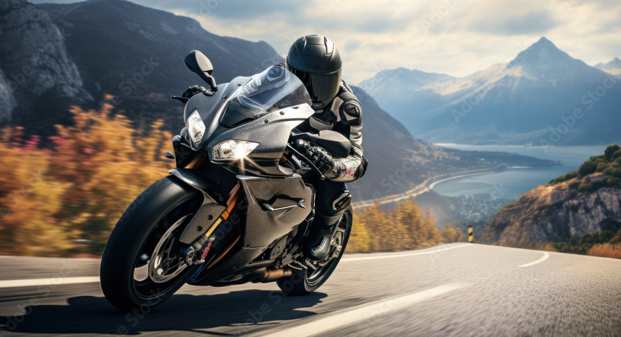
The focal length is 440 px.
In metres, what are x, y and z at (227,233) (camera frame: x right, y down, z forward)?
(-0.52, 0.41, 2.78)

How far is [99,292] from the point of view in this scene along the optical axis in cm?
307

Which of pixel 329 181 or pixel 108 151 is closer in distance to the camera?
pixel 329 181

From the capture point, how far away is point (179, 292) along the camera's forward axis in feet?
11.2

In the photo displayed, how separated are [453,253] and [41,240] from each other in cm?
678

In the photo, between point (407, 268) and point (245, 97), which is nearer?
point (245, 97)

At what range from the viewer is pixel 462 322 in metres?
3.10

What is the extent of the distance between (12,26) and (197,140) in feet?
201

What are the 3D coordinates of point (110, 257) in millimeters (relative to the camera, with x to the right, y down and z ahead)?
(-1059, 472, 2326)

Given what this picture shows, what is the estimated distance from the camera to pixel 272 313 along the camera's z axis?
310 cm

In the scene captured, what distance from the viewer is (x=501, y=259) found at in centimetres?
795

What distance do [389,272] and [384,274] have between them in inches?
6.1

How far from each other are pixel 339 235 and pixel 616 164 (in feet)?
245

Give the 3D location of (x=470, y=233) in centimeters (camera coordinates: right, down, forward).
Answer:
(652, 267, 1820)

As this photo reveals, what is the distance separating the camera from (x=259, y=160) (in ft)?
9.03

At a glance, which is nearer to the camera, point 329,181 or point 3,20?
point 329,181

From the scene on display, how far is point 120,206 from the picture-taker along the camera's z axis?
5.39 metres

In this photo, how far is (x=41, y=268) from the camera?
3484 millimetres

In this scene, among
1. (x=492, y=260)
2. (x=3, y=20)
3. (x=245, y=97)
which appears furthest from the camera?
(x=3, y=20)

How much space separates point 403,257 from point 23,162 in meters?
5.45

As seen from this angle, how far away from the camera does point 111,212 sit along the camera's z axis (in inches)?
207

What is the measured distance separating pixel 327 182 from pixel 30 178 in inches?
143

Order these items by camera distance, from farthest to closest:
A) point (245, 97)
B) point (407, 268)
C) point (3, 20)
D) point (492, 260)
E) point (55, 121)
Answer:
point (3, 20), point (55, 121), point (492, 260), point (407, 268), point (245, 97)
